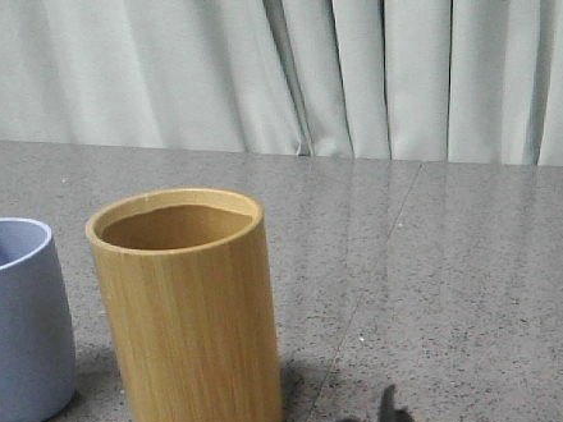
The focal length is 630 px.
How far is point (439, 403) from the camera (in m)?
0.38
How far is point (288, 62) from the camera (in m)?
0.76
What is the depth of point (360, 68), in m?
0.75
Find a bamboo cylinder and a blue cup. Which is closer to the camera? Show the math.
Bamboo cylinder: at (181, 255), depth: about 27.1 cm
Blue cup: at (15, 338), depth: about 33.3 cm
Comparison: 27.1 < 33.3
Answer: bamboo cylinder
